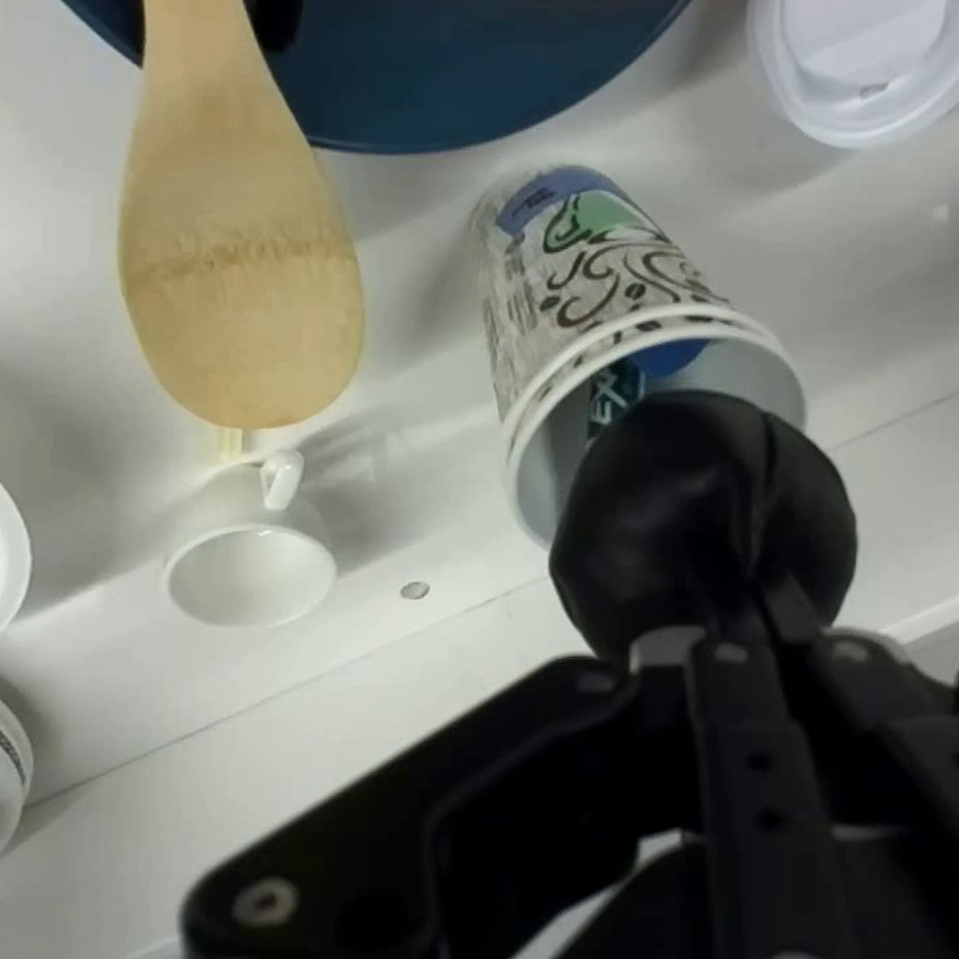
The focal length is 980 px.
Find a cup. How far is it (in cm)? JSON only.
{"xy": [253, 570], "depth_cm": 39.2}
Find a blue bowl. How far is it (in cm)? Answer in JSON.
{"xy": [413, 75], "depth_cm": 25.2}
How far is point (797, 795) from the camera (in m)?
0.092
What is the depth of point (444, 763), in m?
0.104
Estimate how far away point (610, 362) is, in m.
0.233
